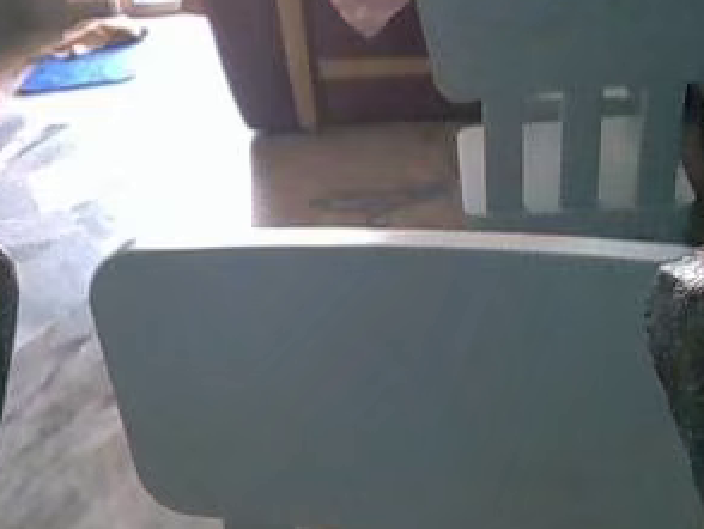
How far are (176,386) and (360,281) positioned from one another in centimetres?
14.2

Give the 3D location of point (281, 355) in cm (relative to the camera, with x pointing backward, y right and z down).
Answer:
(-58.6, -4.3, 5.4)

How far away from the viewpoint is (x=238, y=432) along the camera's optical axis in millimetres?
612

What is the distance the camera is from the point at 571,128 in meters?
1.210

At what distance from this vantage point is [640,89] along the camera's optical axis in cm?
117.4

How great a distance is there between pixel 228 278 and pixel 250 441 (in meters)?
0.108

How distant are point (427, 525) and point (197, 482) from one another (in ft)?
0.490

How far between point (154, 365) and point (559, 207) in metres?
0.789

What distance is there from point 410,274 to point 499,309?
0.171 ft

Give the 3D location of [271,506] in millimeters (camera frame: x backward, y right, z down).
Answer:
(-628, -52, 154)

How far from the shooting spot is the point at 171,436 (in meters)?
0.624

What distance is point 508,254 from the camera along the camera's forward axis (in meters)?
0.539

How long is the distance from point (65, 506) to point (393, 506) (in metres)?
0.845

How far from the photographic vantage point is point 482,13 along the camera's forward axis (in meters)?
1.116

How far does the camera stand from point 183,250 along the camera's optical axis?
22.81 inches

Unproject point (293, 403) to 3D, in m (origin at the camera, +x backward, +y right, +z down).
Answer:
(-0.595, -0.037, 0.084)

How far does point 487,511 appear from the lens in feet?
1.950

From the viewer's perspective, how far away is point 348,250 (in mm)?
558
